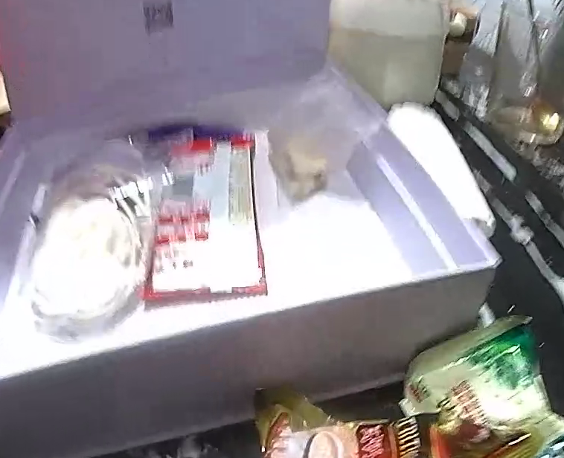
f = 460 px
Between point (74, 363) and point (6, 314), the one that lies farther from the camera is point (6, 314).
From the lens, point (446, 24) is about 0.31 metres away.
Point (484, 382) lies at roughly 0.15 metres from the camera.
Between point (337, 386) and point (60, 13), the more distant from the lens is point (60, 13).
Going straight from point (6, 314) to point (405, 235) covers 0.21 metres.
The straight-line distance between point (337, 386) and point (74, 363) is 0.10 metres.
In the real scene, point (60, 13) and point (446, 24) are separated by 0.27 metres, point to point.
